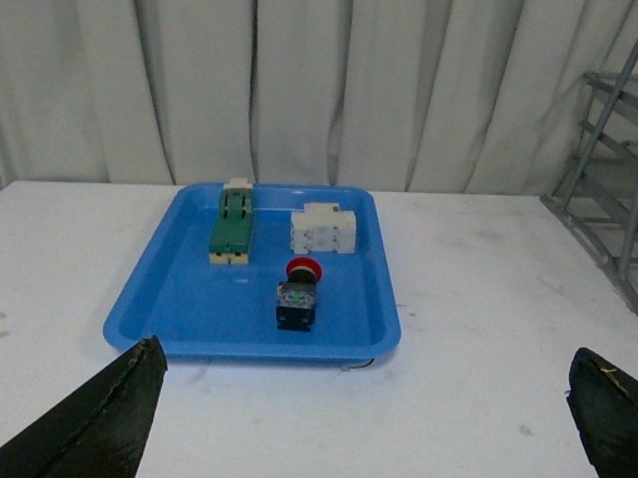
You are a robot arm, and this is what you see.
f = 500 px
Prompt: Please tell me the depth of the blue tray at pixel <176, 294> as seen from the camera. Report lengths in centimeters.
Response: approximately 53 cm

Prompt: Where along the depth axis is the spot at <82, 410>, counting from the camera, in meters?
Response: approximately 0.08 m

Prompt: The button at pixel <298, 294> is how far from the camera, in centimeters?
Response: approximately 48 cm

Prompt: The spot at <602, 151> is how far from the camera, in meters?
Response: approximately 0.63 m

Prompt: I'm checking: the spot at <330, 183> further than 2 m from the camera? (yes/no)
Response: no

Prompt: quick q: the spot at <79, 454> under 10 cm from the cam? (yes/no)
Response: yes

